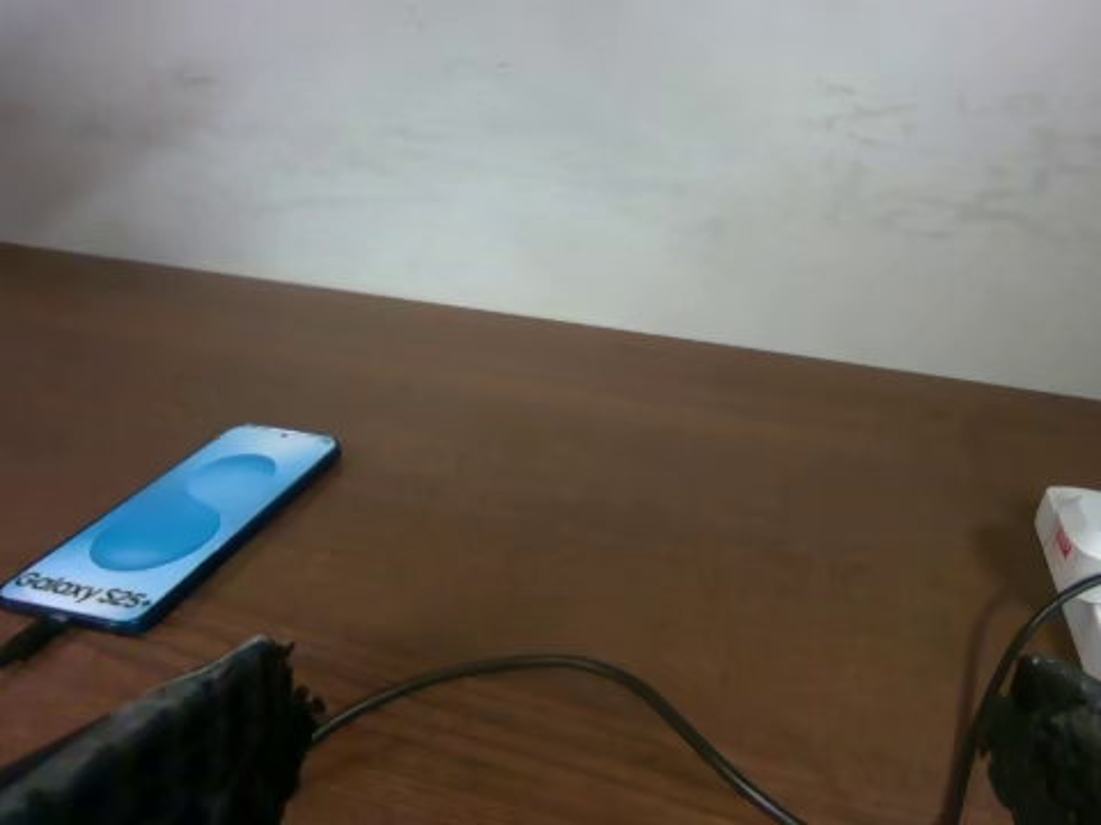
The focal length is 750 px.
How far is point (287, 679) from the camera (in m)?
0.09
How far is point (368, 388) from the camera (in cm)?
52.7
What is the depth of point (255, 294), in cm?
66.7
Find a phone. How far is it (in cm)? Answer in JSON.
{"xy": [113, 580], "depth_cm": 33.1}
